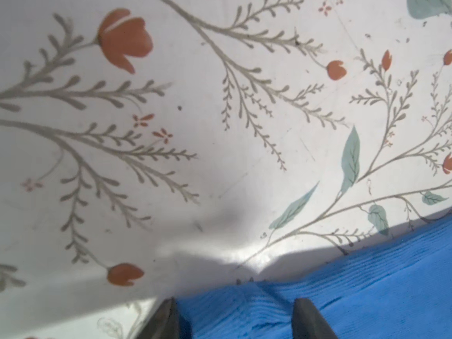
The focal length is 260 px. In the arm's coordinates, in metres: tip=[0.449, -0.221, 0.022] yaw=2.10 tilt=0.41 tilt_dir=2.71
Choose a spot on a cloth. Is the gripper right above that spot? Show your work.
Cloth: at (438, 305)
Going straight down, the gripper lands at: (232, 302)
Error right in the image ≈ 0.147 m
Error up in the image ≈ -0.055 m
Image right, in the arm's axes = (cos(yaw), sin(yaw)) = (cos(2.10), sin(2.10)) = (-0.505, 0.863)
Image up, in the arm's axes = (-sin(yaw), cos(yaw)) = (-0.863, -0.505)
Move = error right * image right + error up * image up = 0.147 * (-0.505, 0.863) + (-0.055) * (-0.863, -0.505) = (-0.027, 0.155) m
Target = tip + move = (0.449, -0.221) + (-0.027, 0.155) = (0.422, -0.066) m
Length of the move = sqrt((-0.027)^2 + 0.155^2) = 0.157 m
Lined up (within 0.02 m)? 0.157 >= 0.02, so no
